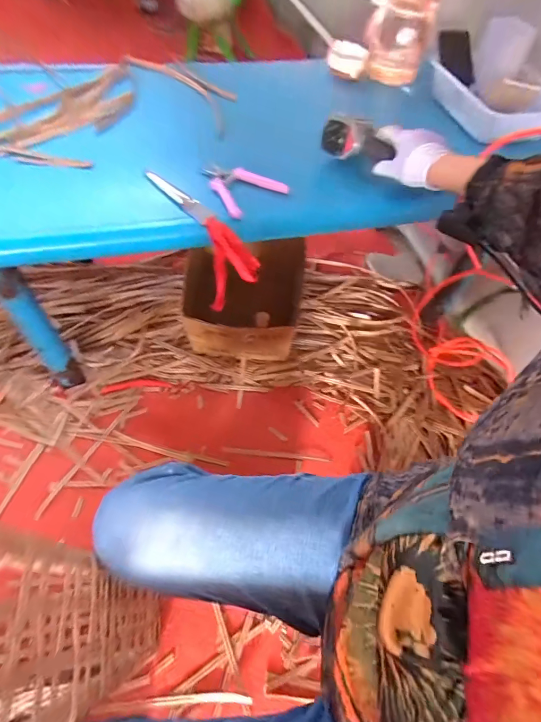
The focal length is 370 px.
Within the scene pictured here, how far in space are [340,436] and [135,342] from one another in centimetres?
61.1

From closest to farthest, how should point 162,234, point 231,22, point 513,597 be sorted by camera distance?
point 513,597
point 162,234
point 231,22

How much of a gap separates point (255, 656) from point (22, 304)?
2.637ft

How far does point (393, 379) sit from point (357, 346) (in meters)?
0.137

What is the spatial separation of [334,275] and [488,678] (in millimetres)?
1110

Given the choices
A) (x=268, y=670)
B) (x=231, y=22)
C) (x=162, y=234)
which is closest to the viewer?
(x=162, y=234)

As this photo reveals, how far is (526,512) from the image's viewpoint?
0.602 feet

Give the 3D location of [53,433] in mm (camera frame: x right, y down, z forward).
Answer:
(-524, 175, 886)

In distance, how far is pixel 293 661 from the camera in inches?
28.33

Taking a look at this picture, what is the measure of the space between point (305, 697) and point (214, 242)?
0.839m

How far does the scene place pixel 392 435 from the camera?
37.72 inches

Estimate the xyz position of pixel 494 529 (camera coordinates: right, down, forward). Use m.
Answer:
(0.119, 0.089, 0.194)

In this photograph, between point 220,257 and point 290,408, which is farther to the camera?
point 290,408

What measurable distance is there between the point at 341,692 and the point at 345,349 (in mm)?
838

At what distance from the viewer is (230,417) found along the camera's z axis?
0.963 m

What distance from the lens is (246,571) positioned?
14.75 inches

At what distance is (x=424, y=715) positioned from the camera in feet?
0.698

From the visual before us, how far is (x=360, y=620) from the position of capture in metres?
0.308

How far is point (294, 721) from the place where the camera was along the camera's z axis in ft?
1.170

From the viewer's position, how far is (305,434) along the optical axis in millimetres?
943

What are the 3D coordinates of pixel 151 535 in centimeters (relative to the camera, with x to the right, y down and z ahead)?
(-12.1, 17.7, 37.3)

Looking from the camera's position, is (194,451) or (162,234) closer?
(162,234)

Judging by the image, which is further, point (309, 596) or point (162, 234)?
point (162, 234)
